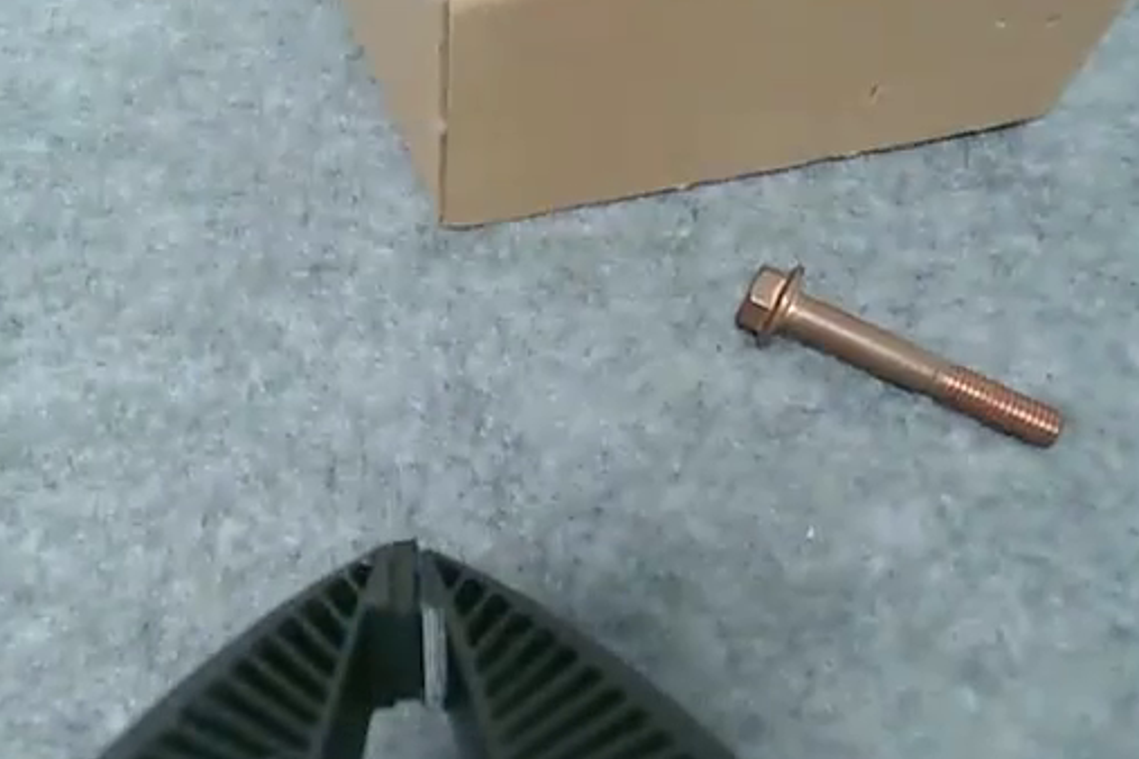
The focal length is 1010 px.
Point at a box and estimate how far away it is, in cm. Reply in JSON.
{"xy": [776, 52], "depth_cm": 24.5}
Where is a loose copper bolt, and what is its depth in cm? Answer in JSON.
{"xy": [893, 355], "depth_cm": 23.1}
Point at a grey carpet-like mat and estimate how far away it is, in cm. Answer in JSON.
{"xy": [37, 313], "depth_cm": 23.7}
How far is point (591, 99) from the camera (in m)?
0.240
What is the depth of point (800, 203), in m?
0.275
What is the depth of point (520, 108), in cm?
23.6
